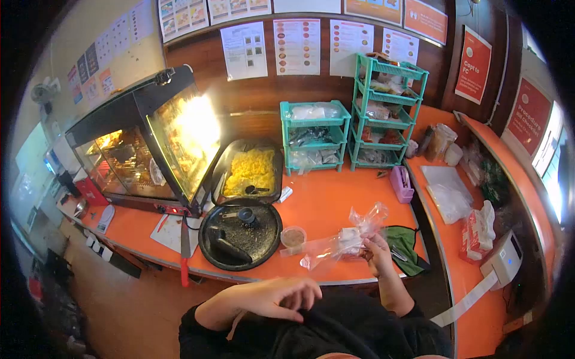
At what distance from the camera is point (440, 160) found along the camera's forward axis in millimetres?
841

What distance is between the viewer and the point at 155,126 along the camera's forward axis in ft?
1.537

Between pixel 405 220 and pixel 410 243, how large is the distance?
0.128 m

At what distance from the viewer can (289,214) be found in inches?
34.35

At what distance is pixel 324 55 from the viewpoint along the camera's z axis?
0.701 meters

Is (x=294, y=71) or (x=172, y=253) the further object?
(x=294, y=71)

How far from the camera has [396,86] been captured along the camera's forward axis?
61.9cm

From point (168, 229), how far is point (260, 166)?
0.584 m

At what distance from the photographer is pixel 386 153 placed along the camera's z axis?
0.955 m

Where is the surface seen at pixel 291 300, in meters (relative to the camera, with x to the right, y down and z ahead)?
(0.002, 0.207, 0.287)

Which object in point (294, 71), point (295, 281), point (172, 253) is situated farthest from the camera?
point (294, 71)

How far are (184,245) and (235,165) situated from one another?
0.513 meters

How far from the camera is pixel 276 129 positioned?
1.067 metres

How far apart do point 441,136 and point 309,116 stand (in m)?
0.799

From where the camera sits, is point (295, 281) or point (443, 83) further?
point (443, 83)

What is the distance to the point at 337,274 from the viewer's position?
60.2 centimetres

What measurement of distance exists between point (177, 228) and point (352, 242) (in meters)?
0.771

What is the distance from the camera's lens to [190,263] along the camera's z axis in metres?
0.642

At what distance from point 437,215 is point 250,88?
1106 millimetres

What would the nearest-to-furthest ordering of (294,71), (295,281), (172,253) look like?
(295,281), (172,253), (294,71)

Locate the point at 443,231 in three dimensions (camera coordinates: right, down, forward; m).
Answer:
(0.679, 0.206, 0.594)

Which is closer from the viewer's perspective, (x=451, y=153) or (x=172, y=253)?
(x=172, y=253)

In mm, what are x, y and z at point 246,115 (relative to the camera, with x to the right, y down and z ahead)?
(-258, -408, 987)
